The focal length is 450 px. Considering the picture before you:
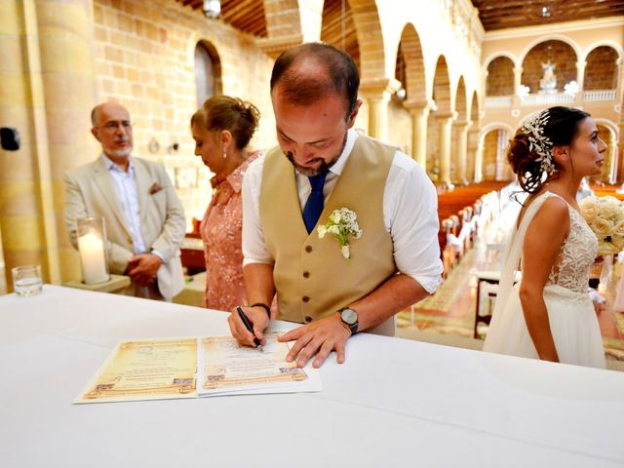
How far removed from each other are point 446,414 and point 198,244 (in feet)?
17.5

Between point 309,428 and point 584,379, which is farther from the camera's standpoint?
point 584,379

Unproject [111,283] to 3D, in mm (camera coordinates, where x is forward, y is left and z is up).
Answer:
(2248, 993, -244)

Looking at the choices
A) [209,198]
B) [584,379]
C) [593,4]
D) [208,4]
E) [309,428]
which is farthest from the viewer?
[593,4]

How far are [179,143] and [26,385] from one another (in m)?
7.62

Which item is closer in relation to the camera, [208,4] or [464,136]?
[208,4]

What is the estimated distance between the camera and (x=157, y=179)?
9.58 ft

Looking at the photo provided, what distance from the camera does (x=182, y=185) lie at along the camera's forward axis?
8359 millimetres

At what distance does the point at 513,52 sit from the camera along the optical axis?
68.9 ft

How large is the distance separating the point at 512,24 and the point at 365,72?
51.9 feet

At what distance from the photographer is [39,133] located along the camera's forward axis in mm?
3359

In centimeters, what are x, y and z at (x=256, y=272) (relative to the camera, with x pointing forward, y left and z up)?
(159, 19, -13)

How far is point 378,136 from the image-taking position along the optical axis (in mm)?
8609

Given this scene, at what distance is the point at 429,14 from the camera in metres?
11.7

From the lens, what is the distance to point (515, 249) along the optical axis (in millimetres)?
1937

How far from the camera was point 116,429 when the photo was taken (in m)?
0.86

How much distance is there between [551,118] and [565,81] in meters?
24.1

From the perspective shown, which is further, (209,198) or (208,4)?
(209,198)

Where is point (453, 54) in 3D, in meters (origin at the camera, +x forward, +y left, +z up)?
(15.16, -4.74, 6.01)

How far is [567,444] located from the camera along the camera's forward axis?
2.61 ft

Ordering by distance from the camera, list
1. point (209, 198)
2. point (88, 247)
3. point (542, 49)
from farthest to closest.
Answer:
point (542, 49) → point (209, 198) → point (88, 247)

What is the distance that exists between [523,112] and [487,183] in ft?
18.9

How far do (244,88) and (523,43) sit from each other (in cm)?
1657
